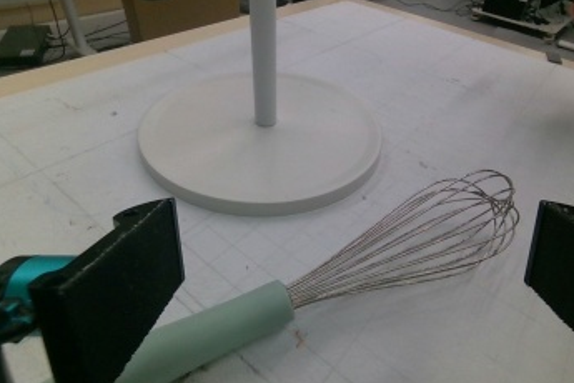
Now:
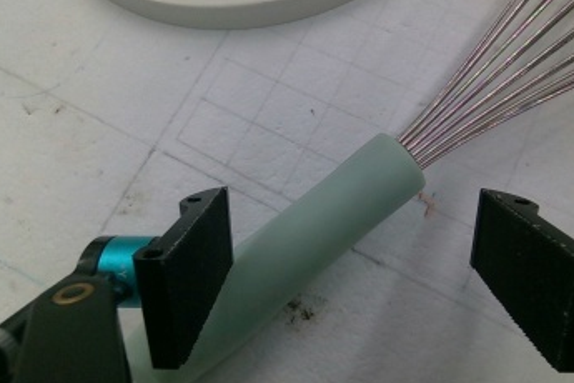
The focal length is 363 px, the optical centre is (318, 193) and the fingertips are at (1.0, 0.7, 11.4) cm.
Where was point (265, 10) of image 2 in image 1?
[240, 206]
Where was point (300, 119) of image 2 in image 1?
[238, 269]
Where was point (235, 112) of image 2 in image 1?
[200, 256]
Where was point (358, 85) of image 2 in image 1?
[280, 259]
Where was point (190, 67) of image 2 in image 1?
[184, 225]
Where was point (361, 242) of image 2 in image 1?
[247, 352]
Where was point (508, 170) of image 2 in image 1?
[357, 330]
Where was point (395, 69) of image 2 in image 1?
[304, 255]
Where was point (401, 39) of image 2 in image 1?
[314, 241]
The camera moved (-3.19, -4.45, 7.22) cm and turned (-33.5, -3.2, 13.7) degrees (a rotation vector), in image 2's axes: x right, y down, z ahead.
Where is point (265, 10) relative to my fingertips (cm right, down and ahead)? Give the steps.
Same point in image 1: (240, 206)
Lens distortion: small
Corrected for the turn = (240, 206) rotated by (33.5, 3.2, -13.7) degrees = (229, -5)
Disparity in x = 229 - 265 = -36 px
Pixels from centre = 229 - 318 = -89 px
Depth = (focal length × move right - pixels from centre × move ahead) / disparity = (363 × (-3.19) - (-89) × 7.22) / (-36) = (-1157.97 - (-642.58)) / (-36) = -515.39 / (-36) = 14.3 cm
Right of the camera = (x - centre x) × depth / focal length = (265 - 318) × 14.3 / 363 = -2.1 cm
Down from the camera = (y - centre y) × depth / focal length = (10 - 193) × 14.3 / 363 = -7.2 cm
Offset = (right, down, depth) - fingertips = (-2.1, -7.2, 14.3) - (1.0, 0.7, 11.4) = (-3.1, -7.9, 2.9) cm
Between the fingers? no
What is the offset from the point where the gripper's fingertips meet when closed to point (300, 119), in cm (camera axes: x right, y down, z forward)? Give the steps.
Same point in image 1: (238, 269)
Lens distortion: small
Corrected for the turn = (238, 269) rotated by (33.5, 3.2, -13.7) degrees = (251, 67)
Disparity in y = 67 - 119 = -52 px
Pixels from centre = 67 - 193 = -126 px
Depth = (focal length × move down - pixels from centre × move ahead) / disparity = (363 × (-4.45) - (-126) × 7.22) / (-52) = (-1615.35 - (-909.72)) / (-52) = -705.63 / (-52) = 13.6 cm
Right of the camera = (x - centre x) × depth / focal length = (300 - 318) × 13.6 / 363 = -0.7 cm
Down from the camera = (y - centre y) × depth / focal length = (119 - 193) × 13.6 / 363 = -2.8 cm
Offset = (right, down, depth) - fingertips = (-0.7, -2.8, 13.6) - (1.0, 0.7, 11.4) = (-1.7, -3.5, 2.2) cm
Between the fingers? no
